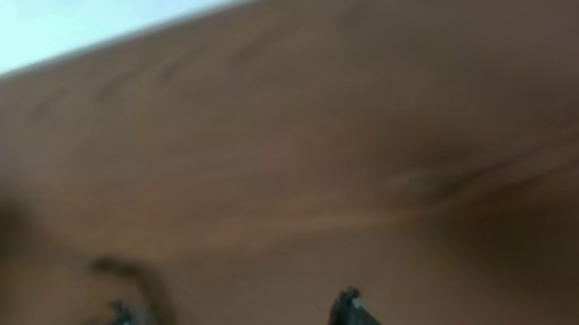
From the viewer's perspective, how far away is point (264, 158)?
0.474m

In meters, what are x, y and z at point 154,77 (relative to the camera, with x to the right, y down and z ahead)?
(-0.172, -0.108, 0.575)

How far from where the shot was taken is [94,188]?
0.513m

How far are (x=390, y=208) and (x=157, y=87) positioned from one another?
0.321m

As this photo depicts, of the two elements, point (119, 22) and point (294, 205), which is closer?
point (294, 205)

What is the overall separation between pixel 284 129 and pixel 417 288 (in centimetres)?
20.1

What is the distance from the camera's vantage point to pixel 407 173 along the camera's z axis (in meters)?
0.429

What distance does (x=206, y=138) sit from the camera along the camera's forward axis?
19.91 inches

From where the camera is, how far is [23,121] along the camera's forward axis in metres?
0.604

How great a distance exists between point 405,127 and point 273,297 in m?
0.199

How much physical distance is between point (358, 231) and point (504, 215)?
11.2 centimetres

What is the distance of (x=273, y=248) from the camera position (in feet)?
1.393

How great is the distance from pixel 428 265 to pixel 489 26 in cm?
25.0

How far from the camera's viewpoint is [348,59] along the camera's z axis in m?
0.508

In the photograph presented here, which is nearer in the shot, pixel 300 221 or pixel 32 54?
pixel 300 221

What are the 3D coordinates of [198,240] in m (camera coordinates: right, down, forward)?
(-0.090, 0.077, 0.447)

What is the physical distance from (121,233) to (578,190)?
41.1 cm

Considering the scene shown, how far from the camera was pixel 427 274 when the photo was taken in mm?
383

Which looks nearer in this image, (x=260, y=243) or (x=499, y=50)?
(x=260, y=243)

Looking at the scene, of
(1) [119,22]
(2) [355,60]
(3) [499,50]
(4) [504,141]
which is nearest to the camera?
(4) [504,141]

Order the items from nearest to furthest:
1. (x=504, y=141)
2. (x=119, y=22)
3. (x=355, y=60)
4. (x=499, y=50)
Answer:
(x=504, y=141), (x=499, y=50), (x=355, y=60), (x=119, y=22)

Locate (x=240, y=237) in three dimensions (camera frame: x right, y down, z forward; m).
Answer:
(-0.048, 0.072, 0.438)

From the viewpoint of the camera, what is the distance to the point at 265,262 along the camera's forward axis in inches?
16.49
